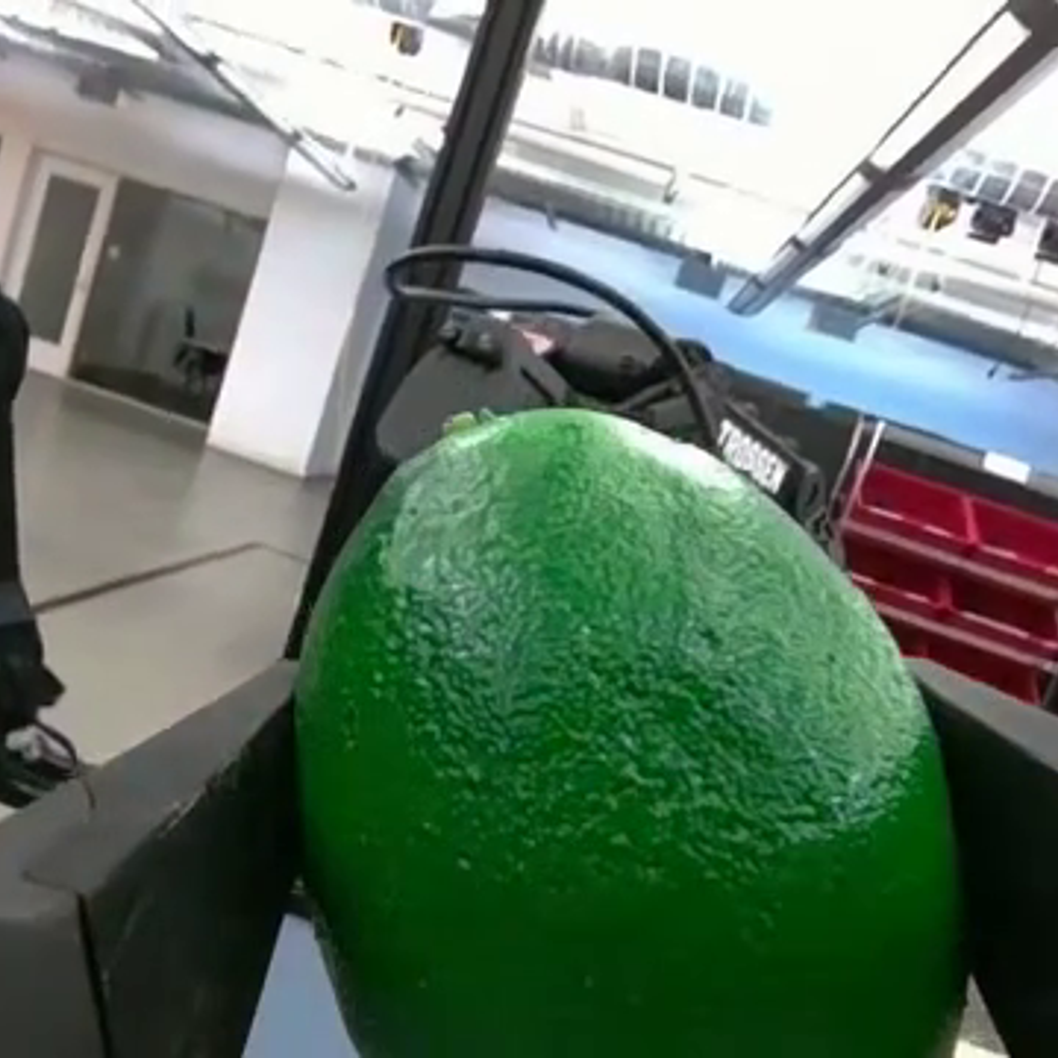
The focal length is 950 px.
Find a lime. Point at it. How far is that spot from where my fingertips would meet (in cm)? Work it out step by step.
Where the fingertips would meet: at (595, 695), depth ≈ 10.9 cm
Lime: at (627, 742), depth ≈ 7.7 cm
Ahead = object depth - fingertip depth = 7.7 - 10.9 = -3.2 cm
Right of the fingertips ≈ -0.1 cm
Down from the fingertips ≈ -0.2 cm
Straight-line distance = √(ahead² + right² + down²) = √((-3.2)² + (-0.1)² + (-0.2)²) = 3.2 cm
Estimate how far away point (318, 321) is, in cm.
550.8
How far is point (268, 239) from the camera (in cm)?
545.0
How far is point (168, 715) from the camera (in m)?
2.777
